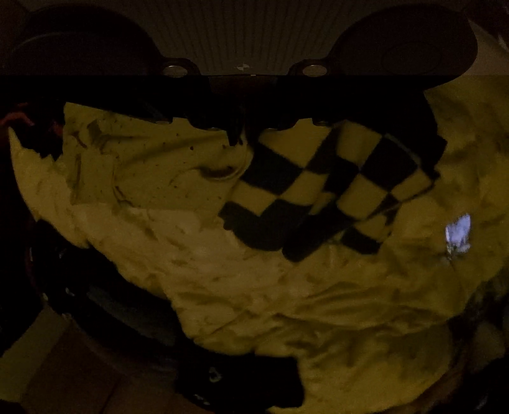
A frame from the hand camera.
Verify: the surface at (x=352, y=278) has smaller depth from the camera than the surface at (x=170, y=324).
yes
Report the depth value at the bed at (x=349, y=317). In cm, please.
approximately 42.6 cm
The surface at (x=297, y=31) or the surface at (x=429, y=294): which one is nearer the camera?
the surface at (x=297, y=31)
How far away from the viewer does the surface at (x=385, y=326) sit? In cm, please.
approximately 39.5 cm
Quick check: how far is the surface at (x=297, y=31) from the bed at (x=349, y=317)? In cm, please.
approximately 52.0 cm
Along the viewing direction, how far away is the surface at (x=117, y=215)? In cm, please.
approximately 42.2 cm
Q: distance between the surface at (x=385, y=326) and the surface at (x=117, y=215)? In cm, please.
approximately 61.1 cm
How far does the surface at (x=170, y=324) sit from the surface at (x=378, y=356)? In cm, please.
approximately 52.3 cm
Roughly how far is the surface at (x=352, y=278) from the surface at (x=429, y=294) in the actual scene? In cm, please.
approximately 20.2 cm
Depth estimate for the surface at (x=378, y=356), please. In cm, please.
approximately 36.9 cm
